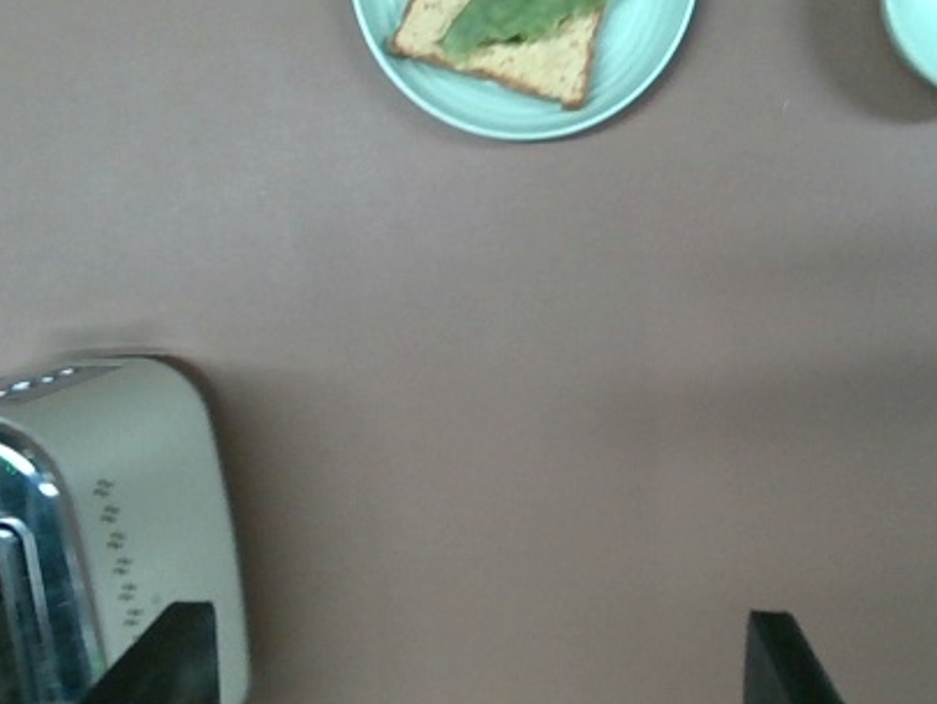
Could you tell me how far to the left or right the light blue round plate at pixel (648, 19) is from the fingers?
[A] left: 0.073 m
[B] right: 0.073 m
[B]

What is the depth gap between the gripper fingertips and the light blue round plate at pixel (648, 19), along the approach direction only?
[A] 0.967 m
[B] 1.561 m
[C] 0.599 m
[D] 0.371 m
[D]

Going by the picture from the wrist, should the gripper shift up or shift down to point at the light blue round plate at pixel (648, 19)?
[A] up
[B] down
[A]

